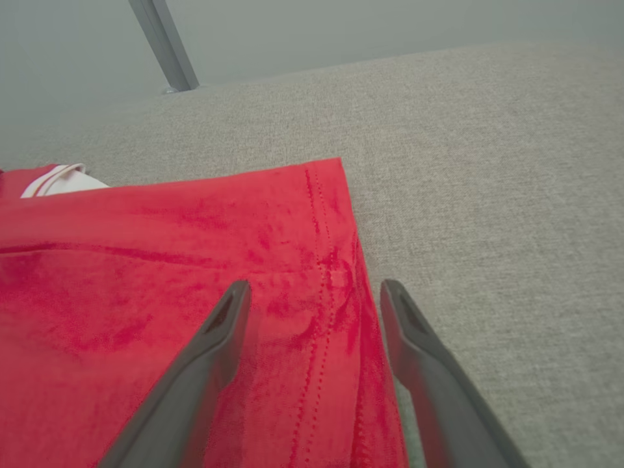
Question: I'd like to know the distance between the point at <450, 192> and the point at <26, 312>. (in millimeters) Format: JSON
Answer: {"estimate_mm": 189}

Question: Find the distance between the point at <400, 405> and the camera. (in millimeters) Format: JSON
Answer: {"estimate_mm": 94}

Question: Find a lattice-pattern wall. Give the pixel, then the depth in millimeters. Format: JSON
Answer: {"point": null, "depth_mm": null}

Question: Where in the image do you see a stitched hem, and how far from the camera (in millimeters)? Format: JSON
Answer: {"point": [327, 286], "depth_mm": 120}

